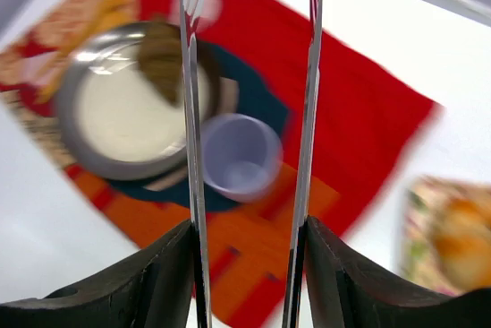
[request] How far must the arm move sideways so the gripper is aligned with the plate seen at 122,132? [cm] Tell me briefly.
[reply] About 17.2 cm to the left, I think.
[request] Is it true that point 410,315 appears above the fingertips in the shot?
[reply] No.
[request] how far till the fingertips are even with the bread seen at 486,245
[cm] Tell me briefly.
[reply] Something like 9.4 cm.
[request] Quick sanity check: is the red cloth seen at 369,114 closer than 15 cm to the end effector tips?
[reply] No.
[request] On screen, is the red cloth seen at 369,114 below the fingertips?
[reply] No.
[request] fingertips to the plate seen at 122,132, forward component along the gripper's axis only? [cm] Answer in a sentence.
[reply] The plate seen at 122,132 is 25.6 cm ahead.
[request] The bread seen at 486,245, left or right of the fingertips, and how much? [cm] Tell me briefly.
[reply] Approximately 23.1 cm to the right.
